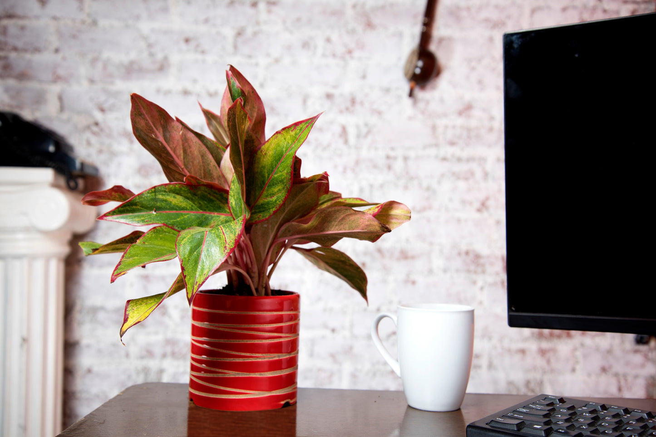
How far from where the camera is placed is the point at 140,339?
115 centimetres

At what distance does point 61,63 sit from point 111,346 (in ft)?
2.33

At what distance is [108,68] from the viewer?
46.4 inches

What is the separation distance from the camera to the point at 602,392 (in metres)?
1.14

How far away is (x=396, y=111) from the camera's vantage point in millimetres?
1190

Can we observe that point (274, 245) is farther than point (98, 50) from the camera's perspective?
No

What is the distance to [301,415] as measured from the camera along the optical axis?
22.2 inches

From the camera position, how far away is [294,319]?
1.95ft

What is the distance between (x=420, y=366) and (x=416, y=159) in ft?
2.29

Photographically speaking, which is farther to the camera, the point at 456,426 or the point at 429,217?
the point at 429,217

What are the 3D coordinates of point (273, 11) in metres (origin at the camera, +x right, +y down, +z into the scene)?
(-0.14, -0.52, 1.19)

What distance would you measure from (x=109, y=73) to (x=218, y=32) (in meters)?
0.29

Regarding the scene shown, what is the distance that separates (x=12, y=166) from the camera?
105cm

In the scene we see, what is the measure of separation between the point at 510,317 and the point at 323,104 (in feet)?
2.54

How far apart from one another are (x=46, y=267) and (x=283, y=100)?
0.67 m

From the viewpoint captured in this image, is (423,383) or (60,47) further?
(60,47)

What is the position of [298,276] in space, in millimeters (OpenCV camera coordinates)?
(-73, 142, 1162)

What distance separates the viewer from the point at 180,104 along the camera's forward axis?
1.18 m

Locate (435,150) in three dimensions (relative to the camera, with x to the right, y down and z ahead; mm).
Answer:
(270, -171, 1188)

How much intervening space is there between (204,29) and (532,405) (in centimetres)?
110

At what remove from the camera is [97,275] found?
1147 mm
